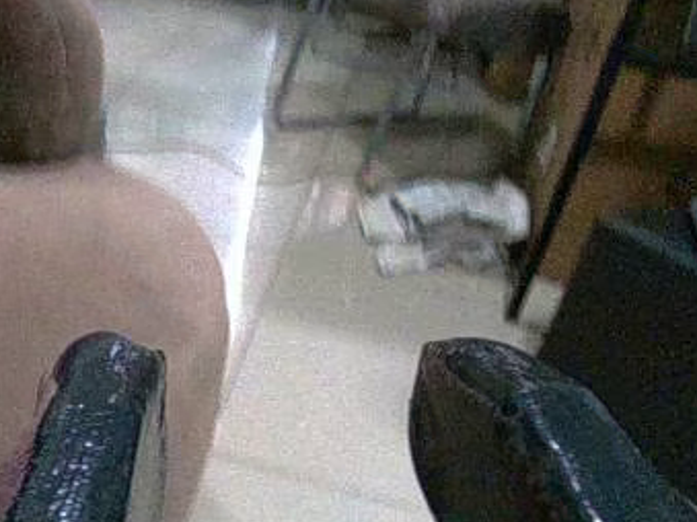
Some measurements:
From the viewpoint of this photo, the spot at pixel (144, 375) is 8.2 centimetres away.
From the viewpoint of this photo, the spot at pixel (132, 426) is 7.1 centimetres away.
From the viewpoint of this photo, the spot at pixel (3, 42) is 83.9 centimetres away.
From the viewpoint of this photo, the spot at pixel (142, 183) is 91.8 centimetres away.
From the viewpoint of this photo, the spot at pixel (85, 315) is 65.3 centimetres away.
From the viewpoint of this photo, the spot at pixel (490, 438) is 7.9 centimetres away.
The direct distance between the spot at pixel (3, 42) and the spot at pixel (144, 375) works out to 86.3 centimetres.
